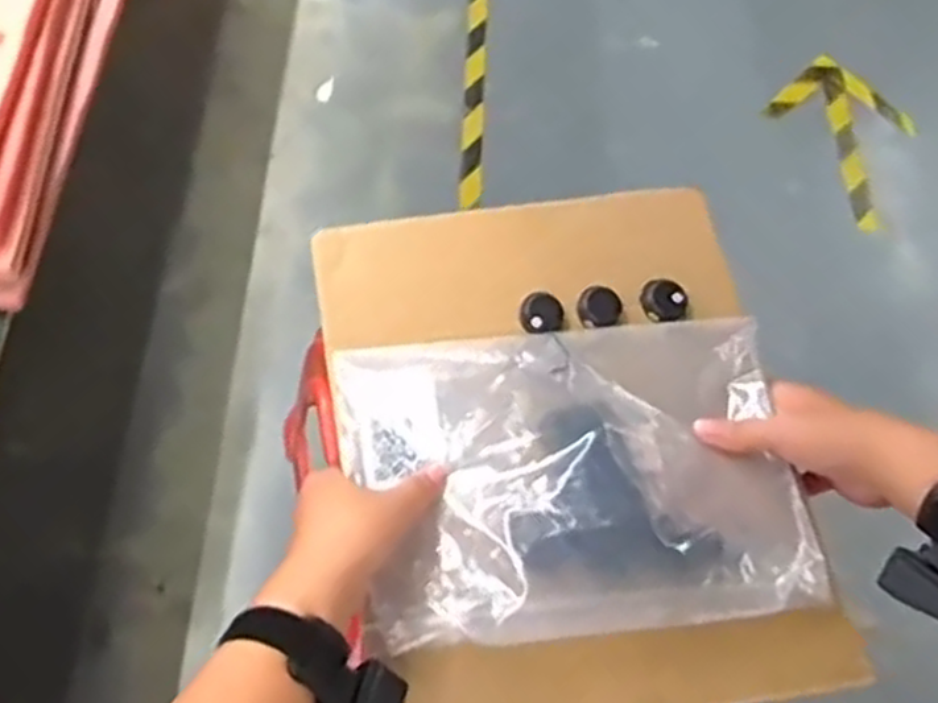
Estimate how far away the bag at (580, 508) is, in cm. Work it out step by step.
Edges: (367, 618), (829, 569)
Real size ≈ 29.6 cm
Apparent size = √((829 - 367)² + (618 - 569)²) = 465 px
Focal length ≈ 940 px
Distance from the camera = focal length · real size / apparent size = 940 · 29.6 / 465 = 59.8 cm
